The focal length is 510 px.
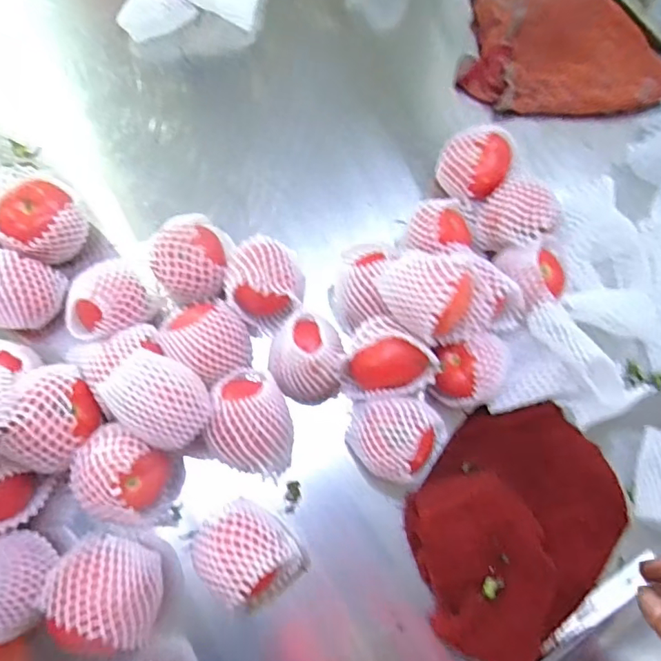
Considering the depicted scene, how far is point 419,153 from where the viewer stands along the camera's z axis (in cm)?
59.6

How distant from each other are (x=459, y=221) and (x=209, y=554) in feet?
1.283

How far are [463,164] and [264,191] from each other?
22.0 centimetres

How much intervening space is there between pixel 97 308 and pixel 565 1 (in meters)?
0.691

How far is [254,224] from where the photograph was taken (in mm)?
568

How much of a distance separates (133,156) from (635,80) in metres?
0.599

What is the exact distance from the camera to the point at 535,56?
655 millimetres

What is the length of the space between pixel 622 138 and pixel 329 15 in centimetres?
40.5

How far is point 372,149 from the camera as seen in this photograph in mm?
600

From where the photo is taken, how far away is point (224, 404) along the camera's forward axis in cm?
44.0

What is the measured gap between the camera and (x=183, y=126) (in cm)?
60.4

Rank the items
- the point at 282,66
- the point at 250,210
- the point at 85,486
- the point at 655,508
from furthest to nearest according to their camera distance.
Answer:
the point at 282,66 > the point at 250,210 > the point at 655,508 > the point at 85,486

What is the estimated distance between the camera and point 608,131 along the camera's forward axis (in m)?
0.603

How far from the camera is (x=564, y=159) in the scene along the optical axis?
628 mm

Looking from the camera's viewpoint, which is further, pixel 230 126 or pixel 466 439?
pixel 230 126

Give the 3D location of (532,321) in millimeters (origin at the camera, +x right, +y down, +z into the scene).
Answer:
(189, -8, 478)

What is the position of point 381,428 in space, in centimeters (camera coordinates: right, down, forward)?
(4.5, 8.6, 44.8)

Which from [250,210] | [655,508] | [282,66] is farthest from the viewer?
[282,66]

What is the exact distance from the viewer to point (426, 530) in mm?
452

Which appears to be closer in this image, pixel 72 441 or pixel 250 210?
pixel 72 441

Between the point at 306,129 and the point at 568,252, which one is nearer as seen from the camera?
the point at 568,252

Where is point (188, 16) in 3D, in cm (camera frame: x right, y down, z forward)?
(-17.8, -39.4, 64.1)

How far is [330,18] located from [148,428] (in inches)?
23.01
